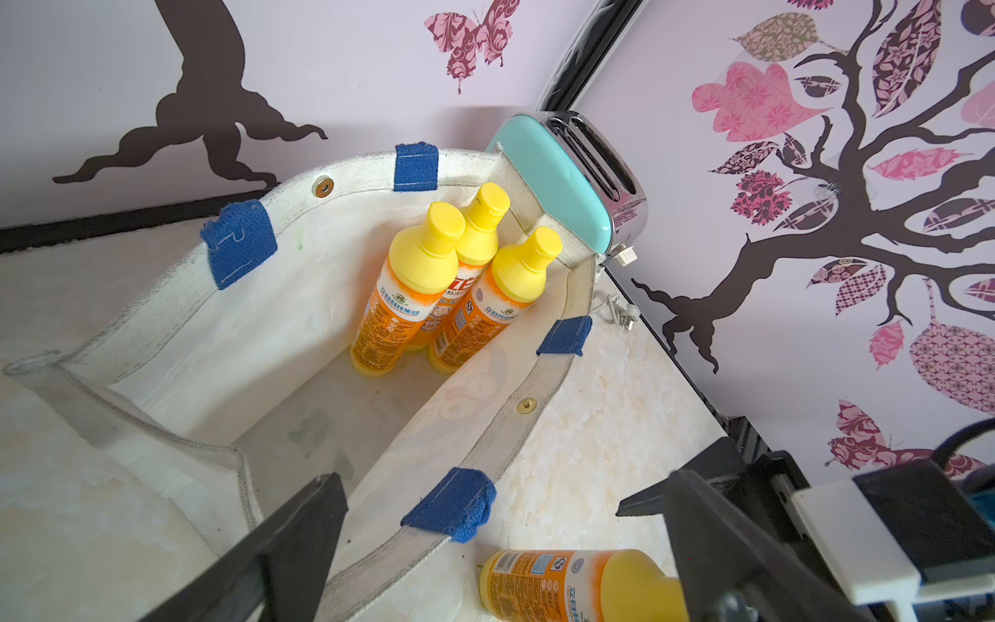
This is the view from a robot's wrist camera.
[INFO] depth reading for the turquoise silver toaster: 485 millimetres
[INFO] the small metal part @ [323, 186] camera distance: 231 millimetres
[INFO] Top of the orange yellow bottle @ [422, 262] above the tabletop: 239 millimetres
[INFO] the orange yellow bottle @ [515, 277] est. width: 50 millimetres
